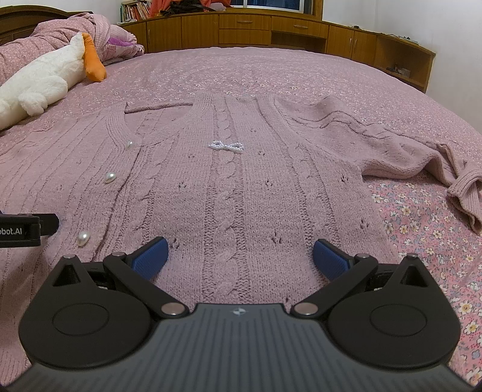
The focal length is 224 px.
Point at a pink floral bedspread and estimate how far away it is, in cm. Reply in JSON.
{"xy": [422, 235], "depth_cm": 14.5}
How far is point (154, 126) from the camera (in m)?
0.28
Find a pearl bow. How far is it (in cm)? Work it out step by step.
Location: (227, 146)
Opposite edges: (209, 143), (243, 148)
Apparent size = sqrt((243 - 209)^2 + (148 - 143)^2) = 34 px
True size ≈ 3.6 cm
Depth = focal length * true size / apparent size = 224 * 3.6 / 34 = 23.7 cm
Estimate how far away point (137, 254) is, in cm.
9.3
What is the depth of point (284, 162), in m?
0.20
